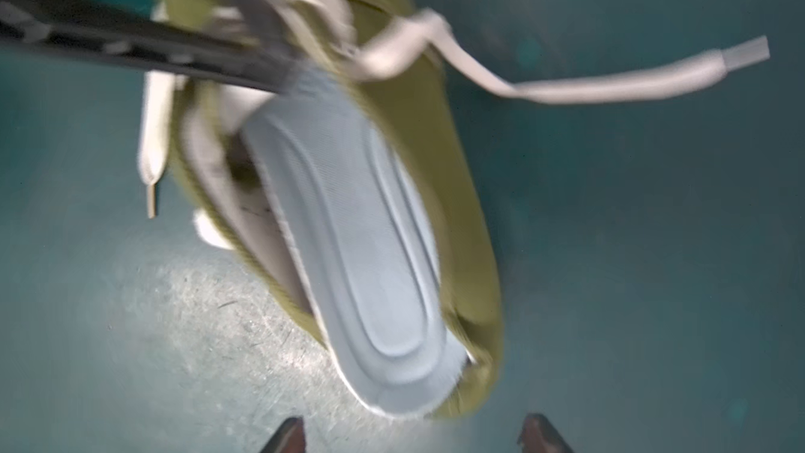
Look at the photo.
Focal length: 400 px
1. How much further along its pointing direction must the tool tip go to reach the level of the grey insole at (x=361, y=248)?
around 0.086m
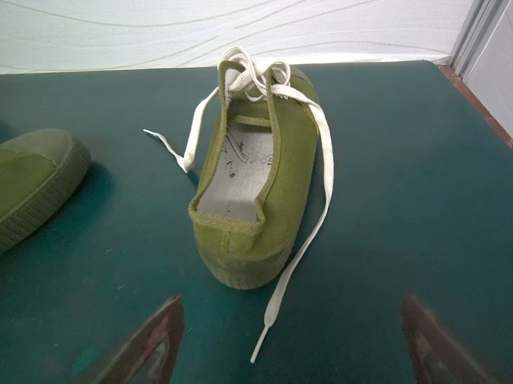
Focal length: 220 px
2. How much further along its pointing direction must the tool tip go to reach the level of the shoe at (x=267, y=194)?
around 0.074m
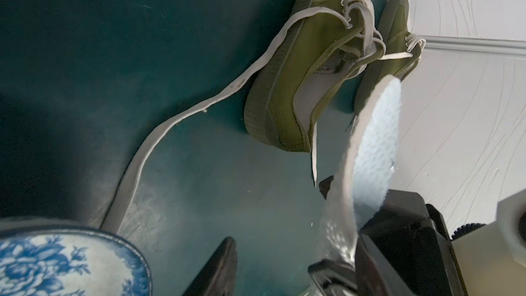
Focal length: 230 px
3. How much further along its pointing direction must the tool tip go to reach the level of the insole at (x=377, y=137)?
around 0.031m
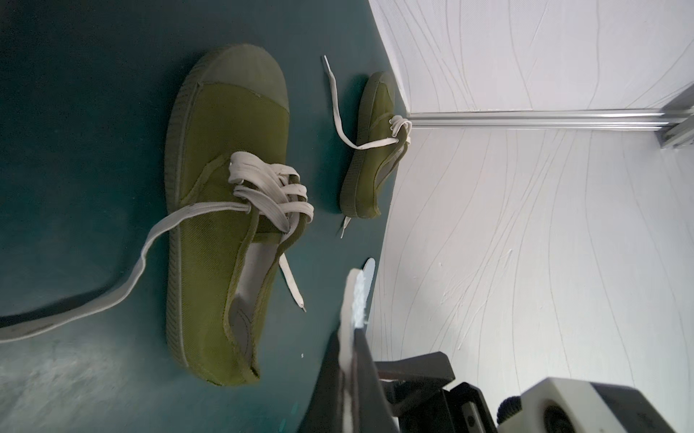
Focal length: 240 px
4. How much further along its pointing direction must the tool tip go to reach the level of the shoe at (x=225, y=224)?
around 0.086m
